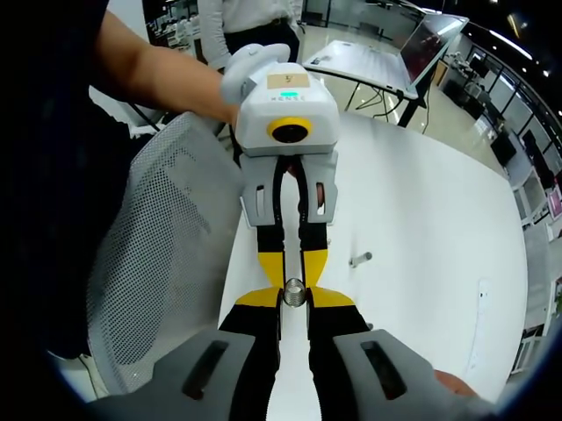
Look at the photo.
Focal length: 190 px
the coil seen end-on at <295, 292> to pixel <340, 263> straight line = 18 cm
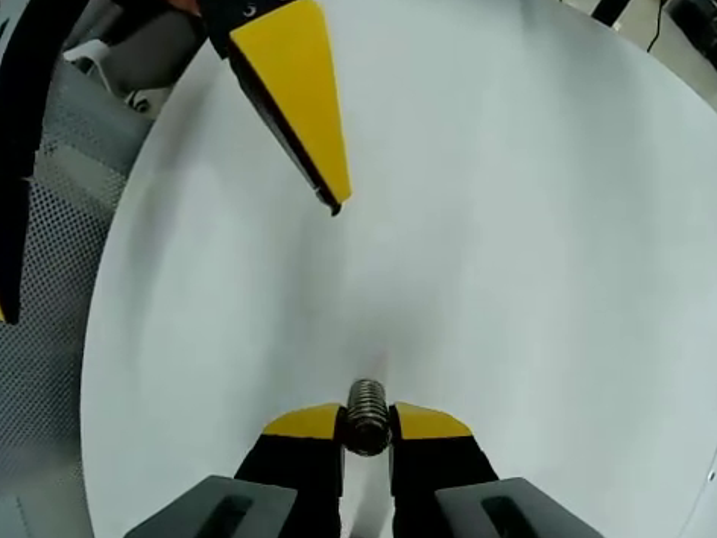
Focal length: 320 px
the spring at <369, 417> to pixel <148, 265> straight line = 14 cm
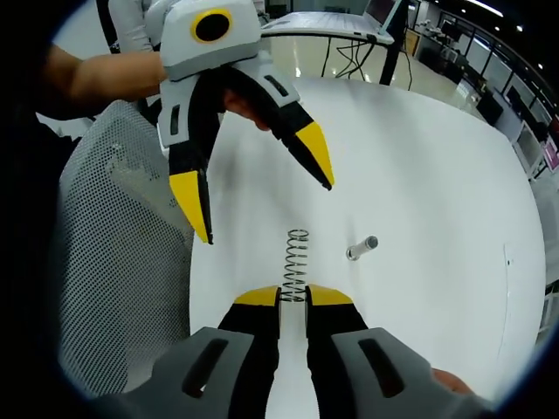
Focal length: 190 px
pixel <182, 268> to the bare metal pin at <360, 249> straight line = 24 cm
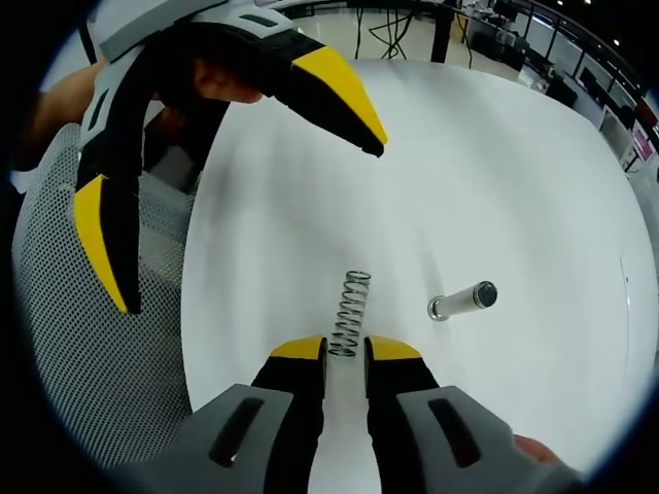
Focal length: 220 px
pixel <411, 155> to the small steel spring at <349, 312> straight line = 14 cm
